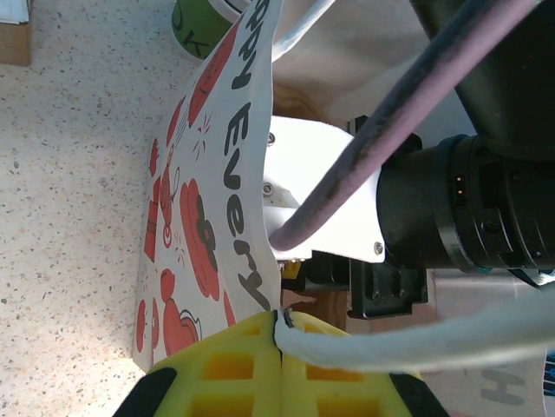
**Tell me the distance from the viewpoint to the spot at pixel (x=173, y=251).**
roughly 19 centimetres

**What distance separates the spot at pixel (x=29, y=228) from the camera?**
roughly 27 centimetres

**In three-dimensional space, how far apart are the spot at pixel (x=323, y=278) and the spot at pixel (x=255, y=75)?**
roughly 10 centimetres

